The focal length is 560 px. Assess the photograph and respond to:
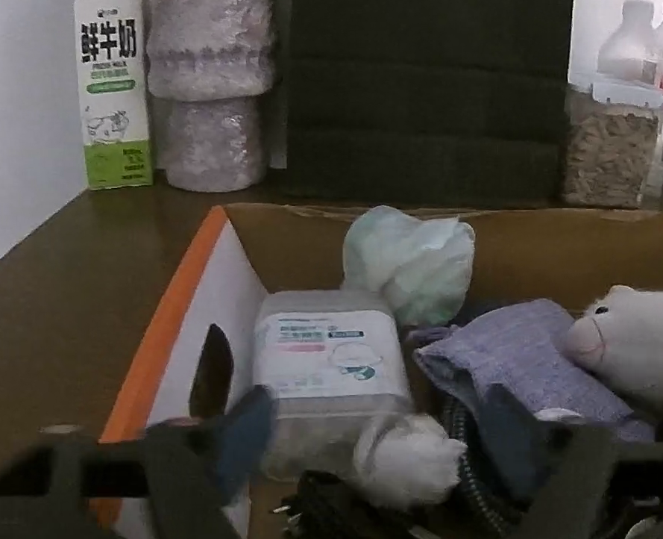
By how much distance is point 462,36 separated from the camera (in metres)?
0.451

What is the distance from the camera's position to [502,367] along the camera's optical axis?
0.653ft

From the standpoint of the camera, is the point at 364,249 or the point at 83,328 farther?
the point at 83,328

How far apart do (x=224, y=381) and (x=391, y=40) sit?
1.158 feet

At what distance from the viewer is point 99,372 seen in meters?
0.287

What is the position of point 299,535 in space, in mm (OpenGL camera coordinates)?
(-13, -94, -182)

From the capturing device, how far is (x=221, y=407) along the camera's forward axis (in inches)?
8.49

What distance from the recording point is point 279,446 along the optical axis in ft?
0.673

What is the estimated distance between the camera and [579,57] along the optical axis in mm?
554

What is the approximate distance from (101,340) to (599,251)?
30.6 centimetres

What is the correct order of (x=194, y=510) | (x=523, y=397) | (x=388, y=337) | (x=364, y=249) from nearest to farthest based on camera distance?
1. (x=194, y=510)
2. (x=523, y=397)
3. (x=388, y=337)
4. (x=364, y=249)

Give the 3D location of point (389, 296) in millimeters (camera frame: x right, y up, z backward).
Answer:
(27, -13, -260)

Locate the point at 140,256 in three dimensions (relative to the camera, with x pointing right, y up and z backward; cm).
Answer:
(-14.8, 1.0, -41.4)

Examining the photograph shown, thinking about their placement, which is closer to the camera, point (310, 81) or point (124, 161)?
point (310, 81)

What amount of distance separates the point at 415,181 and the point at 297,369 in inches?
12.87

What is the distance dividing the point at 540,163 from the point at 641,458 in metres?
0.454

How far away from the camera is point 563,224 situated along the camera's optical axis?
0.998ft

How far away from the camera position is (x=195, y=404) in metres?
0.193

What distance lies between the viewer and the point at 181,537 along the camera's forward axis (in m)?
0.065

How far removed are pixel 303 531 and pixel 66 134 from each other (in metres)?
0.619

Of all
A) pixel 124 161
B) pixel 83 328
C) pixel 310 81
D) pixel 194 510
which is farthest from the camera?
pixel 124 161

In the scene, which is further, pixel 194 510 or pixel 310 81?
pixel 310 81

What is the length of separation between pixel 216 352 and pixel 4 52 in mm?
610
